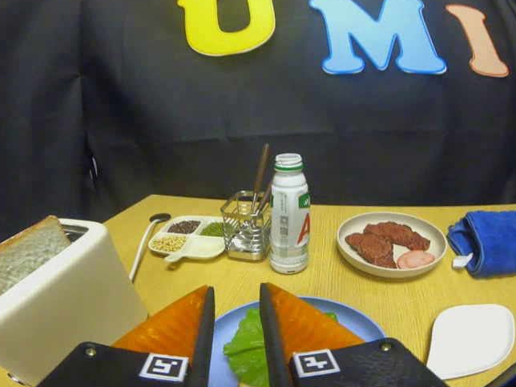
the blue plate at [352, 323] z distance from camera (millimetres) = 236
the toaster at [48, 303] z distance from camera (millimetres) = 141
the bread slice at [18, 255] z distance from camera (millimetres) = 154
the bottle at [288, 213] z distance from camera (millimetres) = 348
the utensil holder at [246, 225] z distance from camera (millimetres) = 435
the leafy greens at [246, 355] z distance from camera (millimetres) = 209
